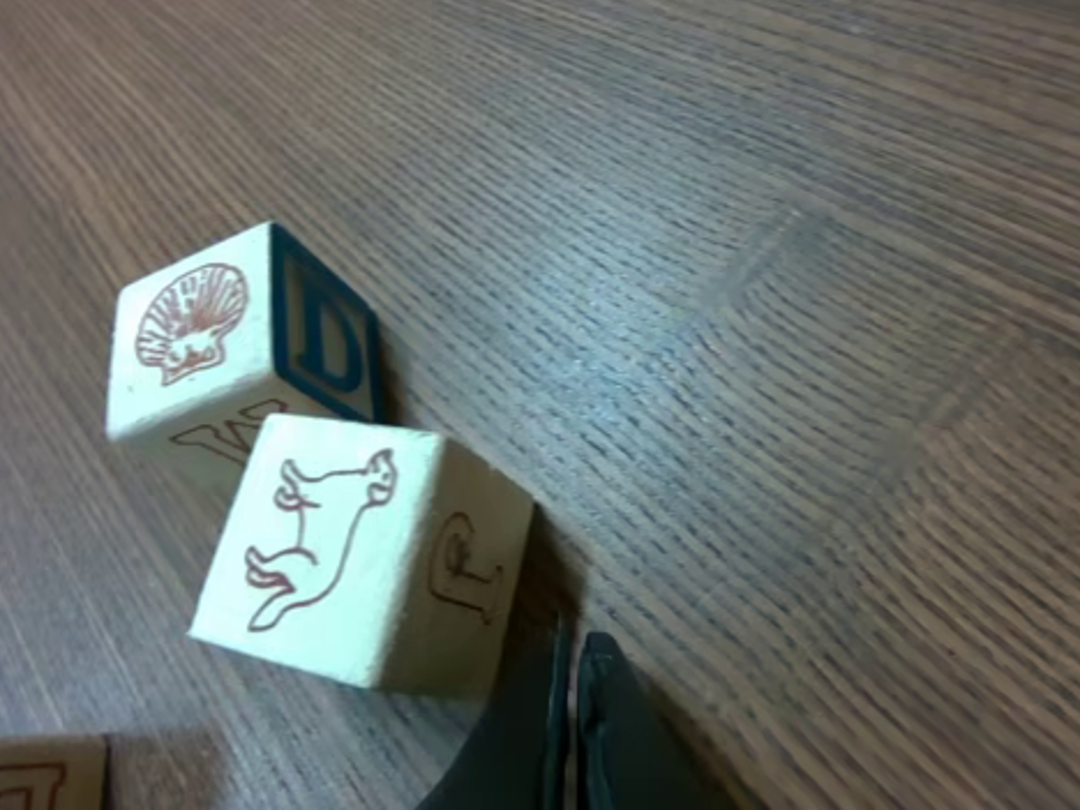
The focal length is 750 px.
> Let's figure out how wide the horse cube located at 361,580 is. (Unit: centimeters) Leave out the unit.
4.0
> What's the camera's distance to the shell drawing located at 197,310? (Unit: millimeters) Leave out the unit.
115
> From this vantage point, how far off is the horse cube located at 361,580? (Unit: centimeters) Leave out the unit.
8.7
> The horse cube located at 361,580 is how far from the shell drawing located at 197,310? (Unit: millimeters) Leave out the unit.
55
